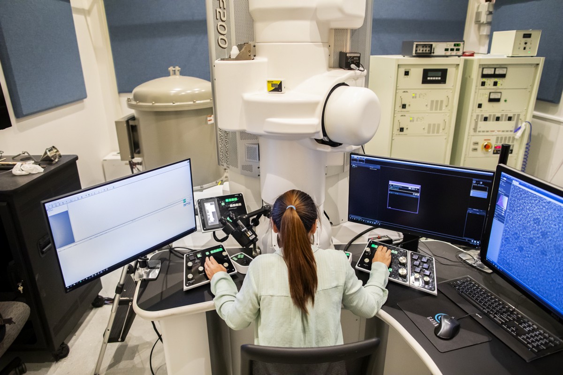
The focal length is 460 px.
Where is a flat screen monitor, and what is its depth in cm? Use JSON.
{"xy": [119, 221], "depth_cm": 199.6}
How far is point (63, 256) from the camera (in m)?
1.830
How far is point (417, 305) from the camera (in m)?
1.955
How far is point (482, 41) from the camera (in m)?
4.678
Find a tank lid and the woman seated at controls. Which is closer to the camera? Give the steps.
Tank lid: at (172, 93), depth ~ 327.2 cm
Woman seated at controls: at (298, 285), depth ~ 167.7 cm
Compare the depths: 167.7 < 327.2
Closer: woman seated at controls
